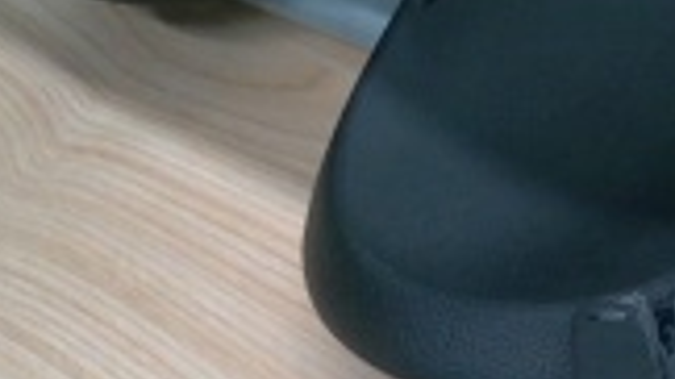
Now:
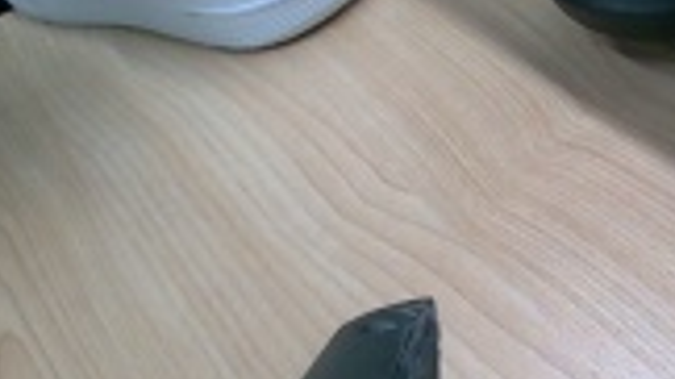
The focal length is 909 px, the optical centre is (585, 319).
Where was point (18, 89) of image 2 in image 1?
out of view
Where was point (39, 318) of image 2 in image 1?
out of view
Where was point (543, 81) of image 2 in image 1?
[45, 66]
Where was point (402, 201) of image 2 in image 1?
out of view
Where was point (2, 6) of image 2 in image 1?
out of view
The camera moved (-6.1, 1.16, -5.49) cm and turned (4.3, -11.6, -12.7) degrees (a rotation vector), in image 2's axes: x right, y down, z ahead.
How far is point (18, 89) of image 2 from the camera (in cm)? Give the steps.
Same point in image 1: out of view, so can't triangulate
Depth ≈ 40.4 cm
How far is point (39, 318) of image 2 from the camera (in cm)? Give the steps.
Same point in image 1: out of view, so can't triangulate
Depth ≈ 29.2 cm
